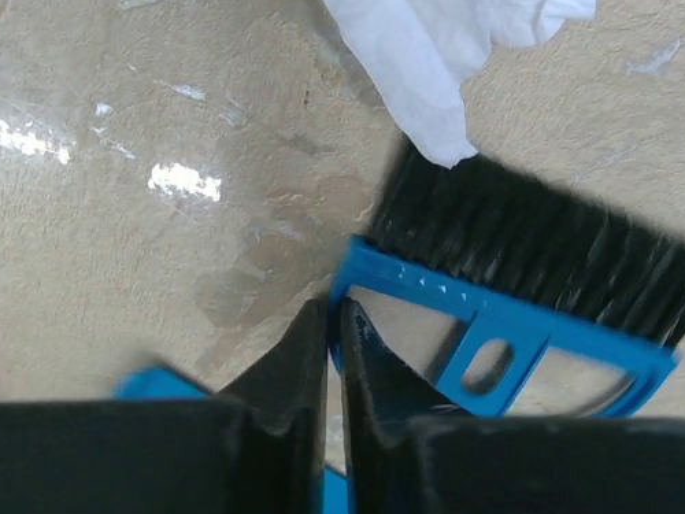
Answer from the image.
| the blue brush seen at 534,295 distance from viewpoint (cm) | 15.3 |
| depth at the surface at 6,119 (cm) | 12.3 |
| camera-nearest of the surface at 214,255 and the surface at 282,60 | surface at 282,60 |
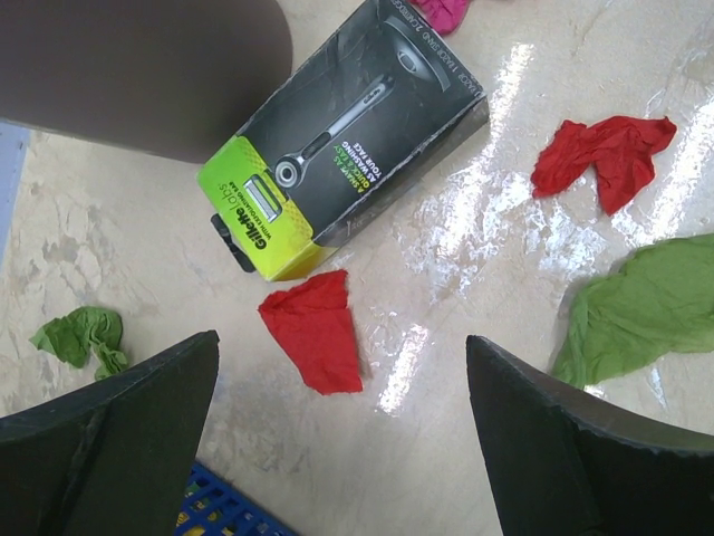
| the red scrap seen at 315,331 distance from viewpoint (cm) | 33.0 |
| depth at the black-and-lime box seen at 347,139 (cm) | 27.5 |
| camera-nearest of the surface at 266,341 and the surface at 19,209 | surface at 266,341 |
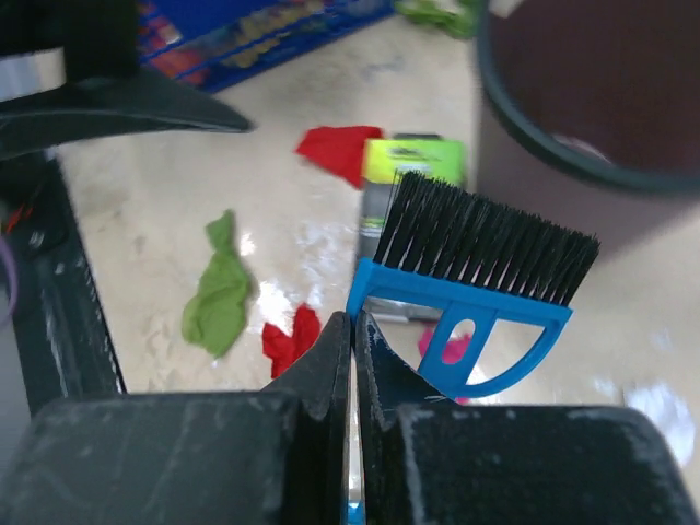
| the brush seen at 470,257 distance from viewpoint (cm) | 14.6 |
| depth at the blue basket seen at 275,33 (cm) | 50.5 |
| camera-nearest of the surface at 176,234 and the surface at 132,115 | surface at 132,115 |
